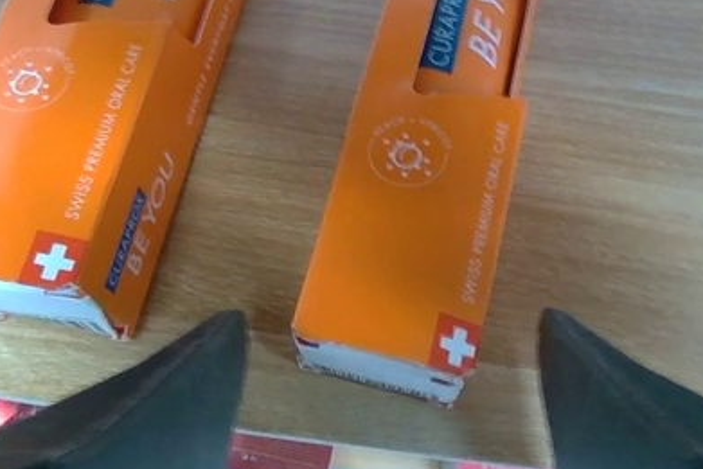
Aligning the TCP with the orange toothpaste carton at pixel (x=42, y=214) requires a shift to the left.
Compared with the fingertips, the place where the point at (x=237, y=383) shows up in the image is lower.
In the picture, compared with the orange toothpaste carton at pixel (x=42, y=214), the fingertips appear lower.
